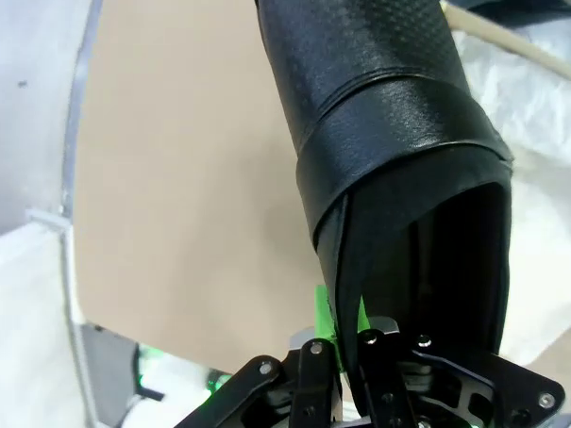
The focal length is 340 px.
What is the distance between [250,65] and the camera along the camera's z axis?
0.406m

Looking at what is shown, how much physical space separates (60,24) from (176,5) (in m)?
1.500

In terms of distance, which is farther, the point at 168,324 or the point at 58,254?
the point at 58,254

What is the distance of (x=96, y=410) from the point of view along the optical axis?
206.4 centimetres

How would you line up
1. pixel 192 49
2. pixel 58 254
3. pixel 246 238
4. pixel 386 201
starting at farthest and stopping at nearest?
pixel 58 254
pixel 246 238
pixel 192 49
pixel 386 201

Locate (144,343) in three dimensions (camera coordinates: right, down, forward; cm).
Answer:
(-26.0, 23.9, 56.6)

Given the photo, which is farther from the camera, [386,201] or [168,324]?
[168,324]

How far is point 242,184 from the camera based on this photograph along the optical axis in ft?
1.486

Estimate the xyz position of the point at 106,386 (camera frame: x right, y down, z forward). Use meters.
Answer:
(-1.241, 1.189, 1.936)

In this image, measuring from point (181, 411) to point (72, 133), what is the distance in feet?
4.810

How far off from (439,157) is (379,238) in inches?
1.07

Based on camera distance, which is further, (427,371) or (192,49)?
(192,49)

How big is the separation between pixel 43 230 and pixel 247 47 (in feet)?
5.450

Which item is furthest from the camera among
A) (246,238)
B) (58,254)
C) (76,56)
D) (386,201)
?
(58,254)

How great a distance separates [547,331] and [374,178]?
0.480m

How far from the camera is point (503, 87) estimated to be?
0.290m

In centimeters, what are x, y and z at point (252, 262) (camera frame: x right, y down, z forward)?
(-4.7, 6.9, 48.5)

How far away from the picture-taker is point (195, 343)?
54.6 centimetres

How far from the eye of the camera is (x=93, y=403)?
2.009 m

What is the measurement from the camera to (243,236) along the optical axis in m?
0.475

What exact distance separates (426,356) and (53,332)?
2066 millimetres

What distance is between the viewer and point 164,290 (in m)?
0.523

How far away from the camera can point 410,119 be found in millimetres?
87
